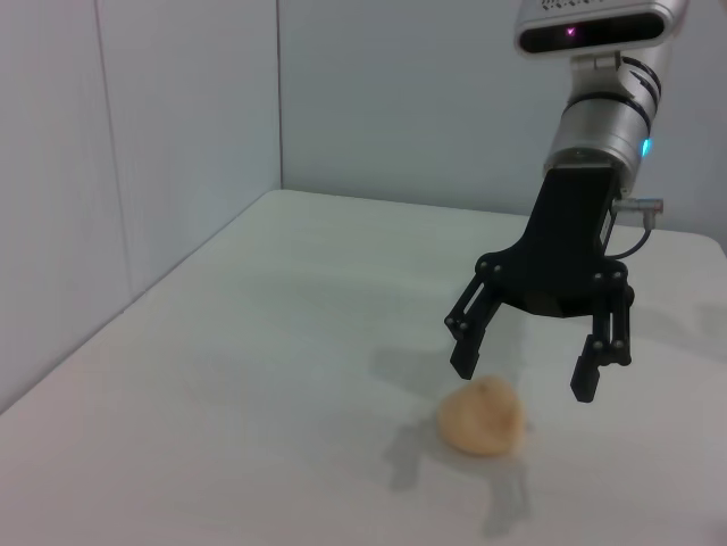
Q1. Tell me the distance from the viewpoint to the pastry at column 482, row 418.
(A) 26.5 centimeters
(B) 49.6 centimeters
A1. (B)

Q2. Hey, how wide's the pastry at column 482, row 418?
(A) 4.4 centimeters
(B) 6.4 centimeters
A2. (B)

